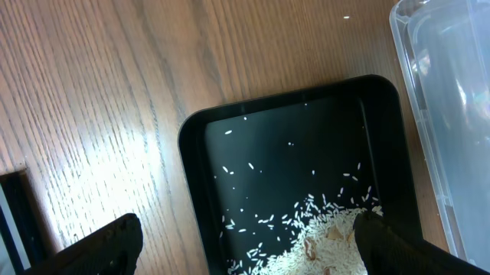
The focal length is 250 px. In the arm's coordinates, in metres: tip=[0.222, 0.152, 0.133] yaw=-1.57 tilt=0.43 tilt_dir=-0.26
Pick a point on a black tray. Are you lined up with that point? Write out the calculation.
Black tray: at (339, 121)
Going straight down, the gripper lands at: (228, 167)
Offset right in the image ~ 0.107 m
Offset up in the image ~ 0.046 m
Image right, in the arm's axes = (cos(yaw), sin(yaw)) = (cos(-1.57), sin(-1.57)) = (0.001, -1.000)
Image up, in the arm's axes = (-sin(yaw), cos(yaw)) = (1.000, 0.001)
Move = offset right * image right + offset up * image up = 0.107 * (0.001, -1.000) + 0.046 * (1.000, 0.001) = (0.046, -0.107) m
Target = tip + move = (0.222, 0.152) + (0.046, -0.107) = (0.268, 0.045) m
Distance to move = sqrt(0.046**2 + (-0.107)**2) = 0.116 m
Lined up (within 0.02 m)? 0.116 >= 0.02, so no
